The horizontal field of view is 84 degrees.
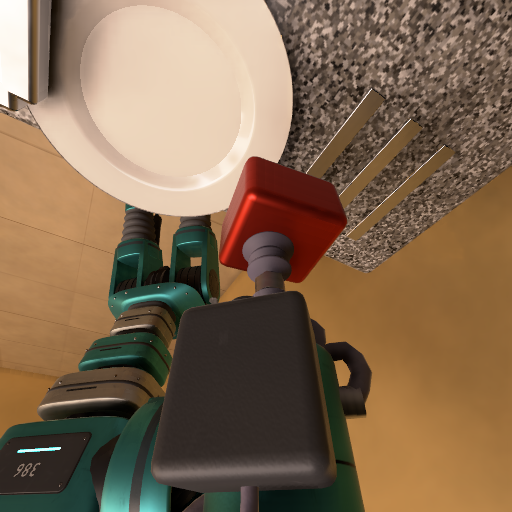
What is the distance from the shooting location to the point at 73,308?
2.19 meters

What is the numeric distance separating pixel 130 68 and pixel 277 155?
163 mm

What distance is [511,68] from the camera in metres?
0.27

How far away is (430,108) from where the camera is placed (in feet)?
0.97

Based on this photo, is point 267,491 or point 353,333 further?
point 353,333

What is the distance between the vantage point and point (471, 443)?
0.50 m

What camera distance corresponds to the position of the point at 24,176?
1372mm

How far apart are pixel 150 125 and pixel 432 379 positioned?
700mm

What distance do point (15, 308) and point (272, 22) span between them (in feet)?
9.14

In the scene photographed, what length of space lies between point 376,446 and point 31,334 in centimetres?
292.1

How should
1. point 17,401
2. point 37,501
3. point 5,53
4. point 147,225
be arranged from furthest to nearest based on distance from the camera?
point 17,401 → point 147,225 → point 37,501 → point 5,53

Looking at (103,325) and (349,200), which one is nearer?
(349,200)

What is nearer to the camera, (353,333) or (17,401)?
(353,333)

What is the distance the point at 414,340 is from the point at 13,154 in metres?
1.74

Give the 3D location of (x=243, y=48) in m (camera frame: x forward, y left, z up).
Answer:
(0.245, 0.011, 0.180)

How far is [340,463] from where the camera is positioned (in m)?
0.07

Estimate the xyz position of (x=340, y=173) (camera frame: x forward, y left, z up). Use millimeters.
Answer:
(349, -105, 102)

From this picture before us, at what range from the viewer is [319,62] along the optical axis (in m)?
0.27

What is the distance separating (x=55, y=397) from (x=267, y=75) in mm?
545

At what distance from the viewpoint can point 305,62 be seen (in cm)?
26.5

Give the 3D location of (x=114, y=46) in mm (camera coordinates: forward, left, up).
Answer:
(252, 127, 187)

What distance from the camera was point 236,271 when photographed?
1.88 meters

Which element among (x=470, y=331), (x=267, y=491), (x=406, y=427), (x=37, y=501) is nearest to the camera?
(x=267, y=491)
